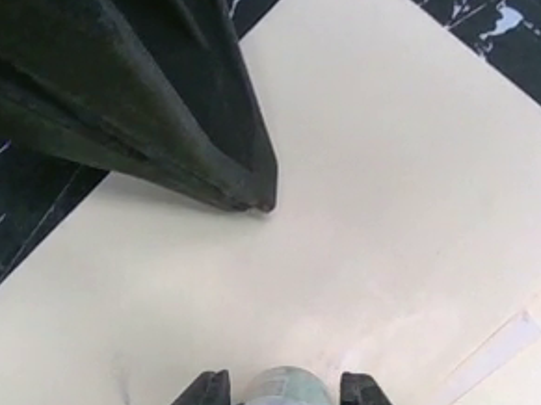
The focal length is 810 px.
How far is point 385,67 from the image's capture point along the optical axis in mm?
194

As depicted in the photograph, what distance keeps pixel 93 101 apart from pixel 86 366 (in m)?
0.067

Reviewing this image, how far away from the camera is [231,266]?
181 mm

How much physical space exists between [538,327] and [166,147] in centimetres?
9.2

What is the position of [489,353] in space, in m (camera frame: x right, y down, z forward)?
(0.049, 0.034, 0.175)

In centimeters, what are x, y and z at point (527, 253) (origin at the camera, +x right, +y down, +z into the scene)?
(5.9, 1.2, 18.1)

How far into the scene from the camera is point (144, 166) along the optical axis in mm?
158

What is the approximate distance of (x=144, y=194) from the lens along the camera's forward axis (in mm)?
186

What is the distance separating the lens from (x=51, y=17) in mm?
116

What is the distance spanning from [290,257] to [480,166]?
0.049 m

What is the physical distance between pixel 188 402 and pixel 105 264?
6.6 centimetres

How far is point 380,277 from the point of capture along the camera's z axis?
0.180 m

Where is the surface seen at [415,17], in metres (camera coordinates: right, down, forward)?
(0.035, -0.044, 0.198)

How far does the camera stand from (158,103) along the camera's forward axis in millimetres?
136

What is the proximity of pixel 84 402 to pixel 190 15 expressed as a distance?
84 mm

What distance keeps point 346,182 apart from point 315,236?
0.015 m

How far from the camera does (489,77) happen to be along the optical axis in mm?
193

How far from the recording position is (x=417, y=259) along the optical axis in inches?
7.13
